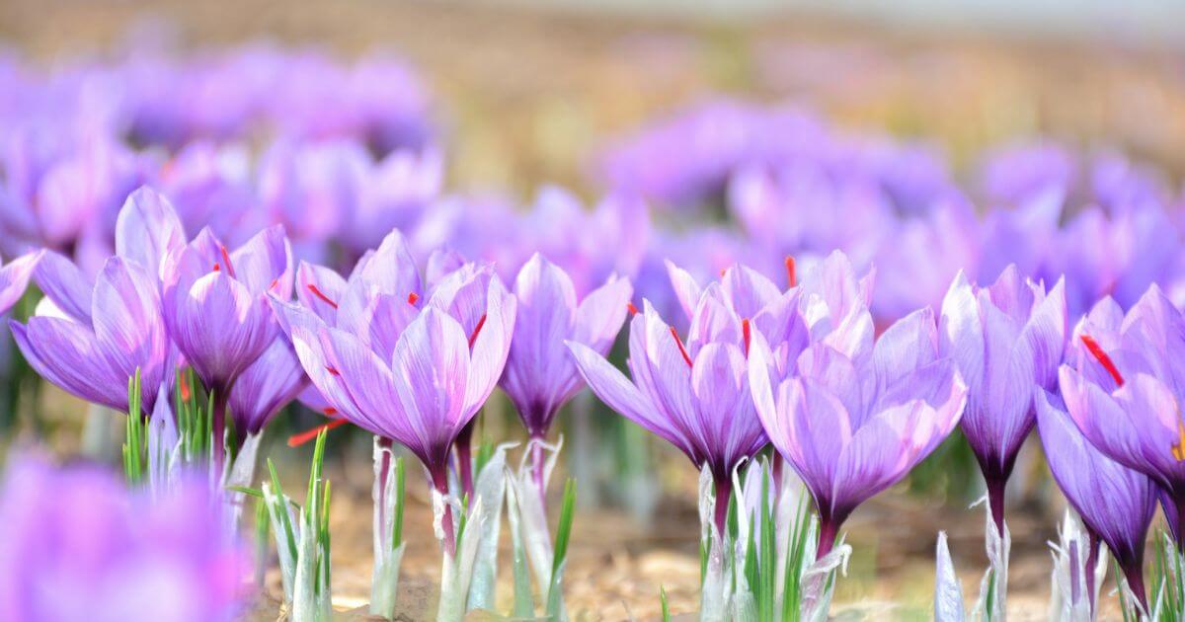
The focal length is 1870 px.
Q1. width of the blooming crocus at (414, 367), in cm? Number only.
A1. 4.5

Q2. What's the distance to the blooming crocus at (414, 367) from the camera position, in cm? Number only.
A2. 42.6

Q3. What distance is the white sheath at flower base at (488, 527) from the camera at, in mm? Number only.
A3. 456

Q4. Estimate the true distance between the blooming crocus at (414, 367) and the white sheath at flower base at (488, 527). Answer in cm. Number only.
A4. 5.2

